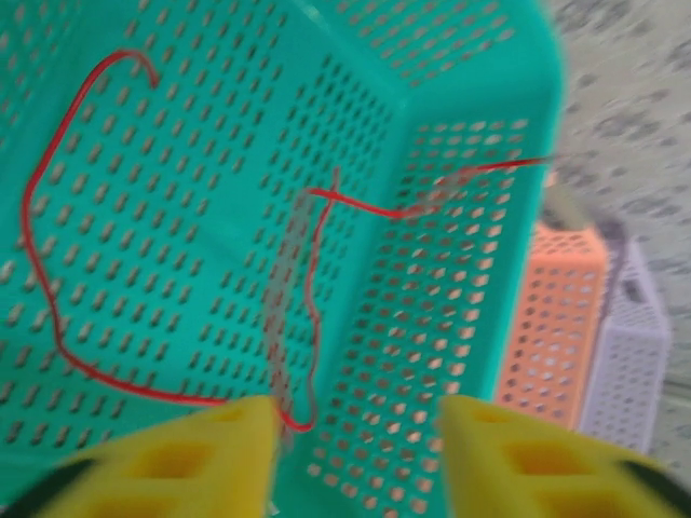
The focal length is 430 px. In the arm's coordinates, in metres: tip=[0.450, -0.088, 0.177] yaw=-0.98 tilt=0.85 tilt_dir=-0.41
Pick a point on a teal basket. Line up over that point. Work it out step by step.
Teal basket: at (166, 193)
Where the gripper would land: (140, 327)
Offset right in the picture ≈ 0.014 m
Offset up in the picture ≈ 0.065 m
Picture right, in the arm's axes = (cos(yaw), sin(yaw)) = (cos(-0.98), sin(-0.98)) = (0.557, -0.830)
Picture up, in the arm's axes = (-sin(yaw), cos(yaw)) = (0.830, 0.557)
Move = offset right * picture right + offset up * picture up = 0.014 * (0.557, -0.830) + 0.065 * (0.830, 0.557) = (0.062, 0.025) m
Goal = tip + move = (0.450, -0.088) + (0.062, 0.025) = (0.512, -0.063) m
Distance to move = sqrt(0.062^2 + 0.025^2) = 0.067 m
Lined up before the move (within 0.02 m)? 0.067 >= 0.02, so no
